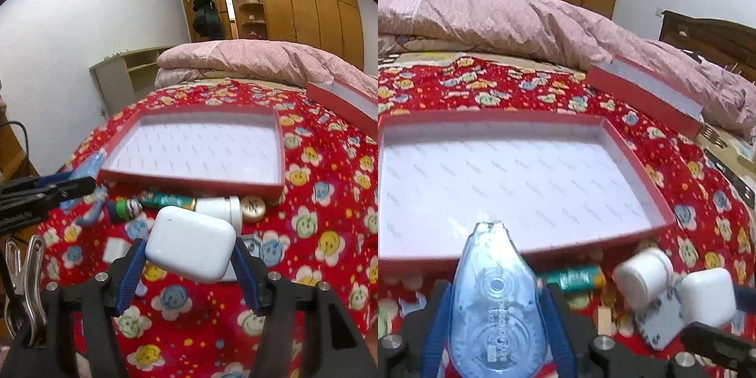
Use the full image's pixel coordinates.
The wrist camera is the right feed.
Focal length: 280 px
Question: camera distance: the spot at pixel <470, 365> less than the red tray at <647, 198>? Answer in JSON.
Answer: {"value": true}

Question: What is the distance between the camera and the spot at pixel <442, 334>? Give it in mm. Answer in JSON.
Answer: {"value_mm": 85}

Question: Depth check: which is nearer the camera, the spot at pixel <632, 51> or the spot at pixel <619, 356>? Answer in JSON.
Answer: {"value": "spot at pixel <619, 356>"}

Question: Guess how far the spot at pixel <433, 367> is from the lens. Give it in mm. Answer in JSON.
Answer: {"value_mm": 68}

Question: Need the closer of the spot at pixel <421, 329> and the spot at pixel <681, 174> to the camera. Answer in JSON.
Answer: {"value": "spot at pixel <421, 329>"}

